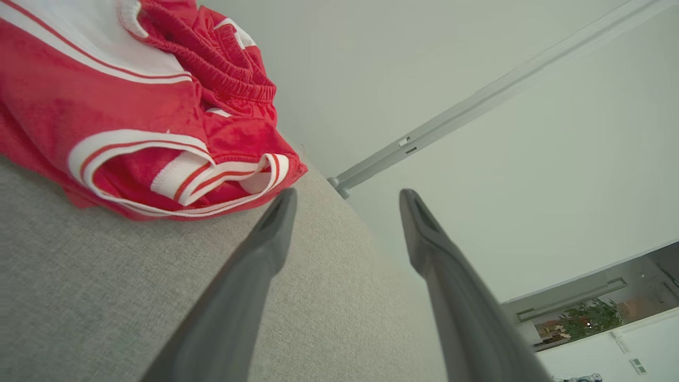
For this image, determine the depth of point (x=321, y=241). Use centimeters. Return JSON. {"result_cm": 33.2}
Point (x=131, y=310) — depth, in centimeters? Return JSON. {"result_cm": 14.4}
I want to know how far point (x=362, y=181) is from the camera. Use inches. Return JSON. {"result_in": 33.5}
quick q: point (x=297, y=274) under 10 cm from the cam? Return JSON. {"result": false}
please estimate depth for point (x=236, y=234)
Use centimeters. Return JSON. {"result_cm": 22.7}
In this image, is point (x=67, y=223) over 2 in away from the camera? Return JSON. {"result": true}
